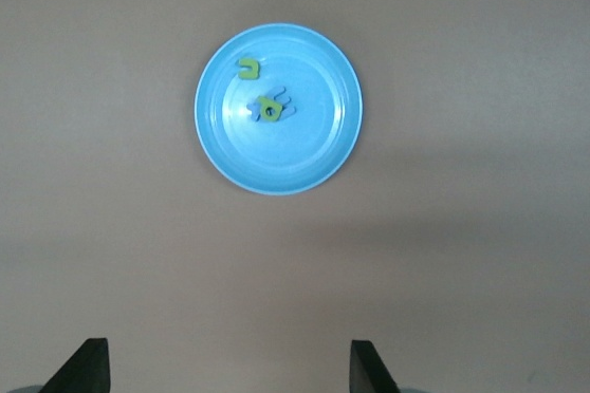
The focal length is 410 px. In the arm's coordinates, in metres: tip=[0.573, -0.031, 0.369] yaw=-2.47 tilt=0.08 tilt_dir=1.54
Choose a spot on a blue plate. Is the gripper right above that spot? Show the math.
Blue plate: at (278, 97)
Going straight down, the gripper lands at: (262, 212)
Gap right in the image ~ 0.023 m
Gap up in the image ~ 0.144 m
Image right, in the arm's axes = (cos(yaw), sin(yaw)) = (cos(-2.47), sin(-2.47)) = (-0.783, -0.622)
Image up, in the arm's axes = (-sin(yaw), cos(yaw)) = (0.622, -0.783)
Move = gap right * image right + gap up * image up = 0.023 * (-0.783, -0.622) + 0.144 * (0.622, -0.783) = (0.072, -0.127) m
New position = tip + move = (0.573, -0.031) + (0.072, -0.127) = (0.645, -0.158) m
Length of the move = sqrt(0.072**2 + (-0.127)**2) = 0.146 m
Lined up (within 0.02 m)? 0.146 >= 0.02, so no
